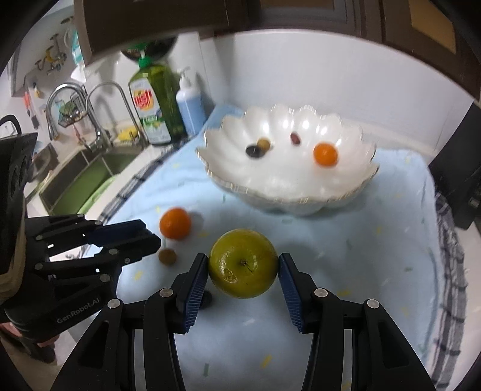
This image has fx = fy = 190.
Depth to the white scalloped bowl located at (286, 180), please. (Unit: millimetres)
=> 288 millimetres.
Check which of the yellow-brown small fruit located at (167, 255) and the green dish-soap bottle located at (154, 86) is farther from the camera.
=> The green dish-soap bottle.
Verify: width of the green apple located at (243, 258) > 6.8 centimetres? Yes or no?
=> No.
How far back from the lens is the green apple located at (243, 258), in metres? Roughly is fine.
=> 0.11 metres.
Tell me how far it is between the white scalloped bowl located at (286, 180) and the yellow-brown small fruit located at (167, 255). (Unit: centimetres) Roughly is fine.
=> 21 centimetres.
